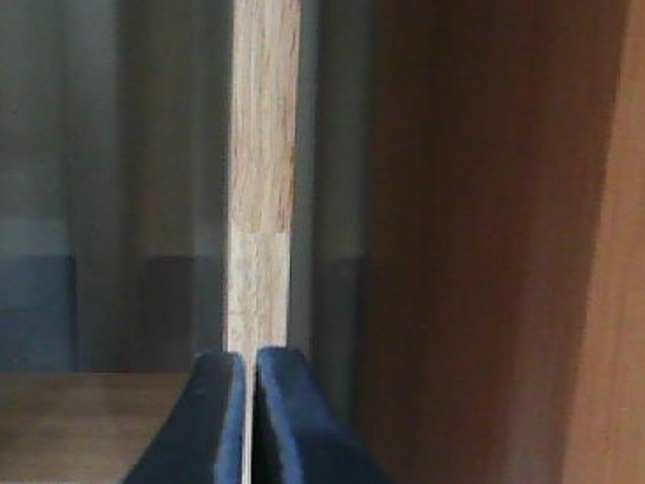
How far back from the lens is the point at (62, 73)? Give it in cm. 62.8 cm
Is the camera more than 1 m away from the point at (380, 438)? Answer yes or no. no
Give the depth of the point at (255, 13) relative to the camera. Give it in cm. 25.7 cm
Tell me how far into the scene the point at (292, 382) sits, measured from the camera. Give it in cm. 10.4 cm
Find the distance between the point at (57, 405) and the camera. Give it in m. 0.520 m
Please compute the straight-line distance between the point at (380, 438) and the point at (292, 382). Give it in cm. 59.2 cm
